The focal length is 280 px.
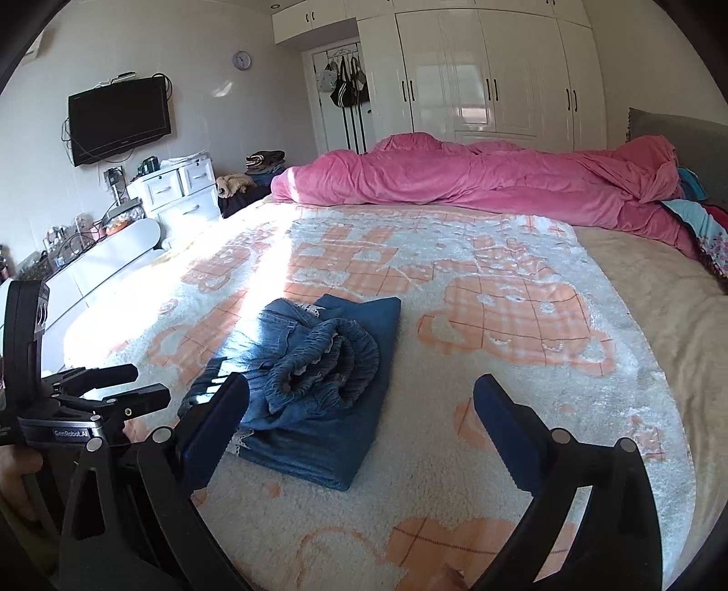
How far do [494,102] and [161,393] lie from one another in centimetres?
289.2

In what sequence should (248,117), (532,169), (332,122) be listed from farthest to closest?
(332,122)
(248,117)
(532,169)

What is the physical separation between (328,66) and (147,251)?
309.0cm

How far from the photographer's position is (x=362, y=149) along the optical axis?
10.464ft

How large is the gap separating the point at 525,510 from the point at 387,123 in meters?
2.94

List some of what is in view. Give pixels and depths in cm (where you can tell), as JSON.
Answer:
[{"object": "pink duvet", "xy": [478, 177], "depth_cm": 71.5}, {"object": "wall TV", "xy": [119, 119]}]

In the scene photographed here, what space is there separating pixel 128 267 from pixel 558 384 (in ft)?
5.60

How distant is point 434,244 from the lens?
1.738 ft

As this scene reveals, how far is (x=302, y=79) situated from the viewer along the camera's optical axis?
8.901ft

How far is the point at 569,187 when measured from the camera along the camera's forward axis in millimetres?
617

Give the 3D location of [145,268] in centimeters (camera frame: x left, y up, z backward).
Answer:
(67.6, 9.3, -67.5)

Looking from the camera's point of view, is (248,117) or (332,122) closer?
(248,117)

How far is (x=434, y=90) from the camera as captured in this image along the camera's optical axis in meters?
2.01

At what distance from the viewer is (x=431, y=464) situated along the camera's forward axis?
183 mm

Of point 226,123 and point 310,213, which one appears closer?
point 310,213

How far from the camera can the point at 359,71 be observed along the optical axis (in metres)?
2.53

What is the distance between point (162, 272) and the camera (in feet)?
2.03

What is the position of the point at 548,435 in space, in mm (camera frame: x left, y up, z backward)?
(-56, -41, -62)
